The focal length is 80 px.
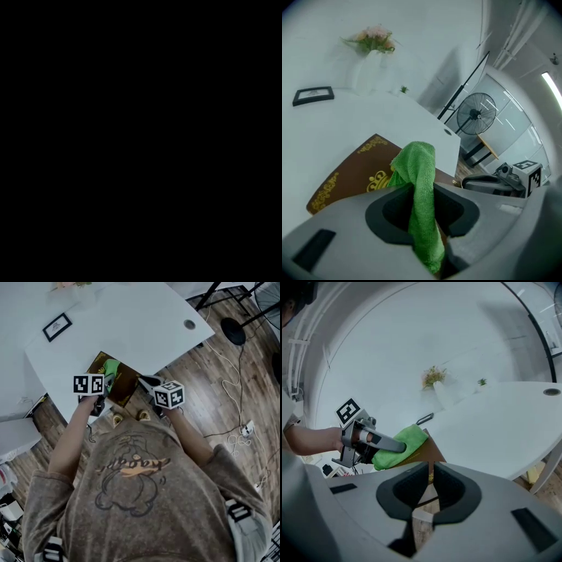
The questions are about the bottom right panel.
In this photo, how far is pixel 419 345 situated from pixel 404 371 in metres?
0.233

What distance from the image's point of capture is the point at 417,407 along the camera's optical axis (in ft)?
2.262

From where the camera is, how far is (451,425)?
318 mm

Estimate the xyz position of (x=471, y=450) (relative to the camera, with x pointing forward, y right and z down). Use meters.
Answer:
(0.158, 0.108, 0.065)

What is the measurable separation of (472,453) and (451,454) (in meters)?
0.053

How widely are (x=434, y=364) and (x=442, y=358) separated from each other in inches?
3.03

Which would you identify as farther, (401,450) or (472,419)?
(472,419)

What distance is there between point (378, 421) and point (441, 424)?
71.6cm

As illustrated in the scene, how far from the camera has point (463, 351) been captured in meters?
0.451

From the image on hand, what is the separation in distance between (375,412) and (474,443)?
88.5 cm

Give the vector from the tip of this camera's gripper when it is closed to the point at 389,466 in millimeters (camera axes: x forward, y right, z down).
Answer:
(66, -83, 50)

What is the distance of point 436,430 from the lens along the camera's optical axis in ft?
1.155

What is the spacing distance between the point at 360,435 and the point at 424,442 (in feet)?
0.498

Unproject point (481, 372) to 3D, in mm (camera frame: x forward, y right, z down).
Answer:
(472, 446, -387)

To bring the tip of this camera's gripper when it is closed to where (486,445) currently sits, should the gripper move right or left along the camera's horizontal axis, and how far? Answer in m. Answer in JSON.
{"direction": "right", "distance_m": 0.131}

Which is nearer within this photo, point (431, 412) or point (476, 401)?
point (476, 401)

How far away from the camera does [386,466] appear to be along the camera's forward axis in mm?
170

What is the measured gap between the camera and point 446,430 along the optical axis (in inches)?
12.20

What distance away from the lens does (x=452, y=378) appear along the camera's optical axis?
0.546m

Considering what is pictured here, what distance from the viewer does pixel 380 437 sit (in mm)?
168

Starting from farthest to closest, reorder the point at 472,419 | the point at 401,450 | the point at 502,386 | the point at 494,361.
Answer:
the point at 494,361 > the point at 502,386 > the point at 472,419 > the point at 401,450

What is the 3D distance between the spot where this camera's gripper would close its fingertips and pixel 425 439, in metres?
0.096

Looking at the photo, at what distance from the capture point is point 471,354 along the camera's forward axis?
0.443 metres

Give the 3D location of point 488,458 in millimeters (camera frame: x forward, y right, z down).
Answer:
(114, 120, 69)

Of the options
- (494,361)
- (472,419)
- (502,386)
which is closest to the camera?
(472,419)

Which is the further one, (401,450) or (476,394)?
(476,394)

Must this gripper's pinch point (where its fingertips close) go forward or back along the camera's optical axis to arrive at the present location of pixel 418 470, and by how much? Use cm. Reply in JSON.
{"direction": "back", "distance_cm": 2.1}
